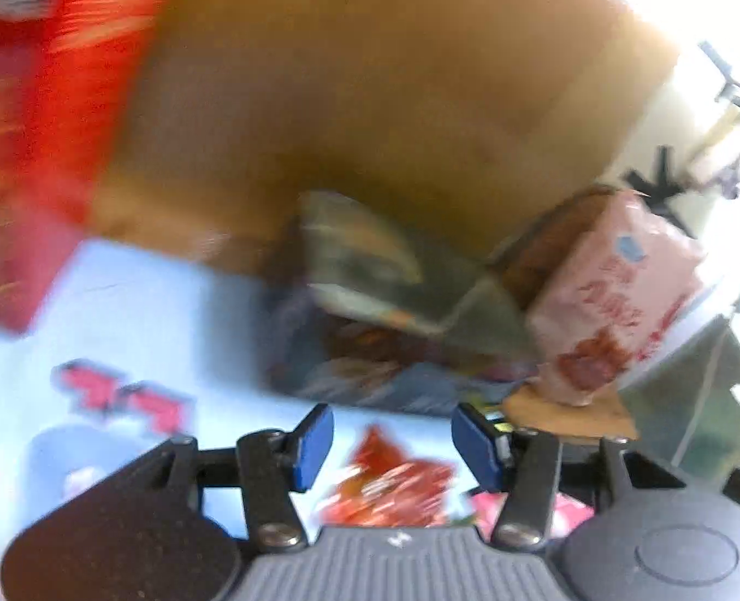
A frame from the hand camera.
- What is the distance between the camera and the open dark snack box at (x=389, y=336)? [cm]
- 22.0 centimetres
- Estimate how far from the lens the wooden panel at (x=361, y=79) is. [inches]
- 9.0 inches
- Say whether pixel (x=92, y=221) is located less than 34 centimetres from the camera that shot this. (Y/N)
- Y
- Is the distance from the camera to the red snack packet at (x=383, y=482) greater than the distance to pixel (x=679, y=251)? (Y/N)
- N
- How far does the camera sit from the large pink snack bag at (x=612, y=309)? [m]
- 0.359 metres
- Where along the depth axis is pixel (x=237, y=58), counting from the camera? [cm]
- 20.3 centimetres
